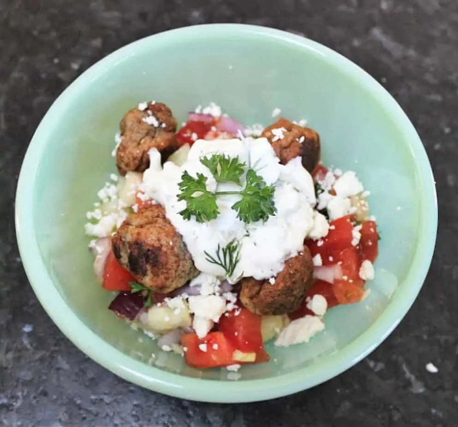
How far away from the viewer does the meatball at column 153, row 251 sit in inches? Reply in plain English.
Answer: Close to 14.5 in.
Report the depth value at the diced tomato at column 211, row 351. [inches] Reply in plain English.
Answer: Somewhere near 14.9 in.
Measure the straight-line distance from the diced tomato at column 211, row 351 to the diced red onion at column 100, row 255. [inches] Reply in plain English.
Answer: approx 2.7 in
